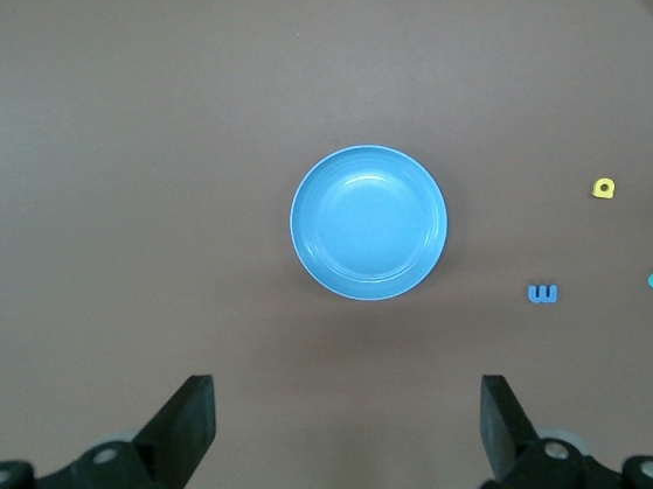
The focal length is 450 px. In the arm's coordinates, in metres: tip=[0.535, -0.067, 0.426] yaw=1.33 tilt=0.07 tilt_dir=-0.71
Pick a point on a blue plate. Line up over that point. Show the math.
Blue plate: at (367, 209)
Spot straight below the gripper: (380, 211)
Error right in the image: about -0.016 m
Error up in the image: about 0.003 m
Image right, in the arm's axes = (cos(yaw), sin(yaw)) = (cos(1.33), sin(1.33)) = (0.238, 0.971)
Image up, in the arm's axes = (-sin(yaw), cos(yaw)) = (-0.971, 0.238)
Move = error right * image right + error up * image up = -0.016 * (0.238, 0.971) + 0.003 * (-0.971, 0.238) = (-0.007, -0.015) m
Goal = tip + move = (0.535, -0.067) + (-0.007, -0.015) = (0.528, -0.082) m
Distance to move = sqrt((-0.007)^2 + (-0.015)^2) = 0.017 m
Lined up already (within 0.02 m)? 0.017 < 0.02, so yes
